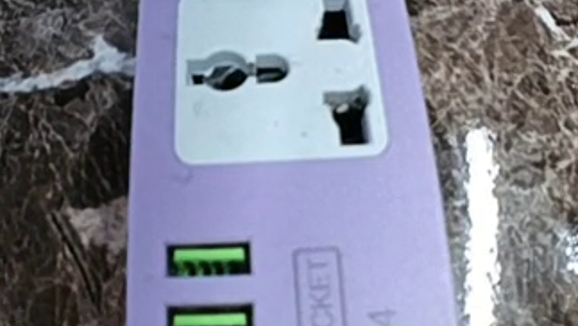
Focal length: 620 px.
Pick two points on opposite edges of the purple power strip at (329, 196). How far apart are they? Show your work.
Physical size ~ 4.8 cm
Edge pixels: (131, 196), (439, 196)
Apparent size = 439 - 131 = 308 px
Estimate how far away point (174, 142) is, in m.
0.098
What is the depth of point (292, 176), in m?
0.094
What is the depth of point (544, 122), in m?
0.131
